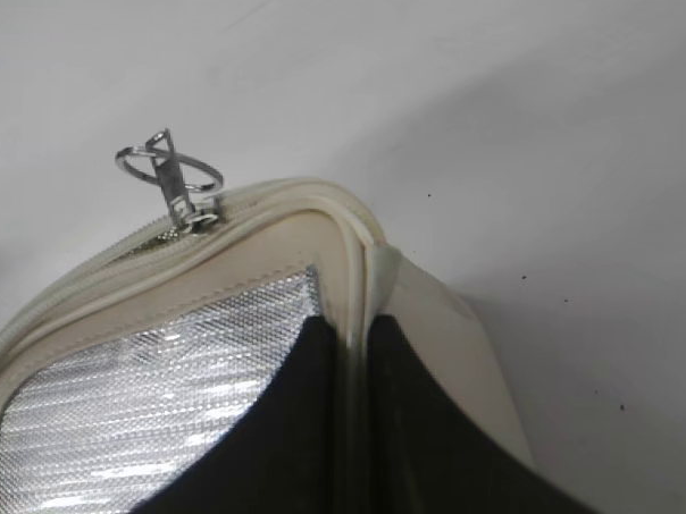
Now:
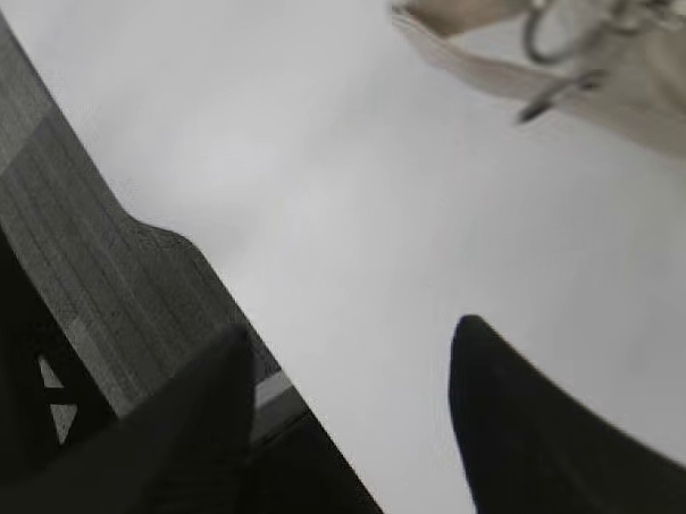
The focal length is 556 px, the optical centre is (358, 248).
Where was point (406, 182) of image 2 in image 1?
out of view
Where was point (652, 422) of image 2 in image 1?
out of view
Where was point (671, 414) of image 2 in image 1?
out of view
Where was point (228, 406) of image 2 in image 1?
on the gripper
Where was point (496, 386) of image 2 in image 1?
on the gripper
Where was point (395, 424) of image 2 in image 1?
out of view
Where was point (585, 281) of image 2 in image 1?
out of view
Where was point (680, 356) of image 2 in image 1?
out of view
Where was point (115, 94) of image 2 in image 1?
out of view
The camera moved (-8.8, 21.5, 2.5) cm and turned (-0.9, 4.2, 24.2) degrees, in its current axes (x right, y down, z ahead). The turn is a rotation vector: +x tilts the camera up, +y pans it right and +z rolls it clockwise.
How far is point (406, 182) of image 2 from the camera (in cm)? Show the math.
Same point in image 1: out of view, so can't triangulate
Depth by eye ≈ 23.8 cm
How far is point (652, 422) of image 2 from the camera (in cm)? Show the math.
Same point in image 1: out of view, so can't triangulate
Depth by eye ≈ 18.9 cm
